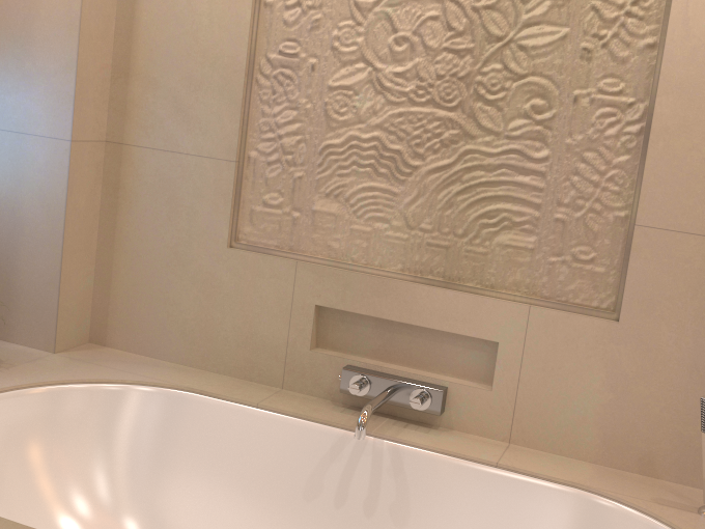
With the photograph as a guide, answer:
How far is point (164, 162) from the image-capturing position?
102 inches

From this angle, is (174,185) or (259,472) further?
(174,185)

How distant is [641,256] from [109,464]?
145cm

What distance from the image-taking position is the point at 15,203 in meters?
2.62

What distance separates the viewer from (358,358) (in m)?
2.49

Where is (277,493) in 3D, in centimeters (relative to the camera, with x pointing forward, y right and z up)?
(234, -19, -57)

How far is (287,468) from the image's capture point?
7.71ft

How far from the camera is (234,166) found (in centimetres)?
252

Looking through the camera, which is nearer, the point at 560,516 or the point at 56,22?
the point at 560,516

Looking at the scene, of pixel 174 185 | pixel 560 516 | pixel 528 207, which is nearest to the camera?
pixel 560 516

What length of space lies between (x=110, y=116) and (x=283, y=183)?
1.84 feet

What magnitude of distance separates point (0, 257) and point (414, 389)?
1.24 metres

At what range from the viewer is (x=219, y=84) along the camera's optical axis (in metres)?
2.51

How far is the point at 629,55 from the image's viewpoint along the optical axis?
84.2 inches

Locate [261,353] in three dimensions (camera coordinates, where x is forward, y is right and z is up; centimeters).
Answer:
(256, -25, -24)

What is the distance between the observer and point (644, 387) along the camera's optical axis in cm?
220

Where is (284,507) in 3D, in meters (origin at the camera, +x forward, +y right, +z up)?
(2.32, -0.17, -0.61)

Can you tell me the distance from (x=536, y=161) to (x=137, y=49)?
1165 millimetres

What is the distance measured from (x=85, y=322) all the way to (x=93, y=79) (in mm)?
706

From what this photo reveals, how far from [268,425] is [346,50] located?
3.26ft

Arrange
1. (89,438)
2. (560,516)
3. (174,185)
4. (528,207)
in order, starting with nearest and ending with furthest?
1. (560,516)
2. (528,207)
3. (89,438)
4. (174,185)

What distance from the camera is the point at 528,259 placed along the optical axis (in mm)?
2286

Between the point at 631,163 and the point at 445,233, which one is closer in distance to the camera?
the point at 631,163
